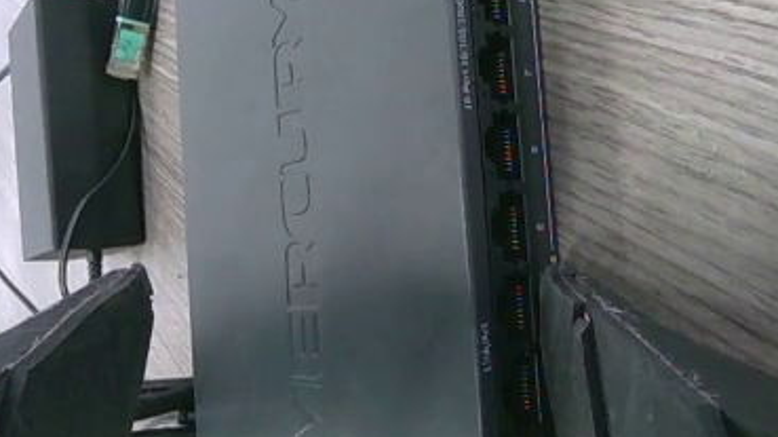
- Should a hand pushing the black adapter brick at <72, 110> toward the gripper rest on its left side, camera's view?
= yes
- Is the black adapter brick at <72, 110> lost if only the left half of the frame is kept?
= no
